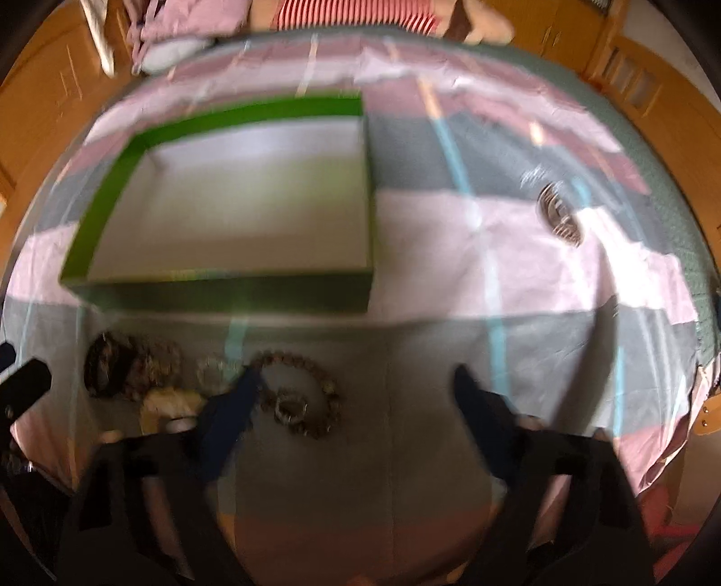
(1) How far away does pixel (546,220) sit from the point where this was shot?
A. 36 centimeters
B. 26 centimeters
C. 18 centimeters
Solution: B. 26 centimeters
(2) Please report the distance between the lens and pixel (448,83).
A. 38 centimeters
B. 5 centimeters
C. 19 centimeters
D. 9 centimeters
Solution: A. 38 centimeters
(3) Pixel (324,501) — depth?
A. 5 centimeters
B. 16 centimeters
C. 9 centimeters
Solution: B. 16 centimeters
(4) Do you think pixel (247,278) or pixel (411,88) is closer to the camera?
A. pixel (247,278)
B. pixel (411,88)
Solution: A. pixel (247,278)
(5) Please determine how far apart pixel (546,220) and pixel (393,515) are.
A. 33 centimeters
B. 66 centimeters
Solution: A. 33 centimeters
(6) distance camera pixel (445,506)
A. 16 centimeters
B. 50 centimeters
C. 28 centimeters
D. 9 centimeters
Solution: A. 16 centimeters
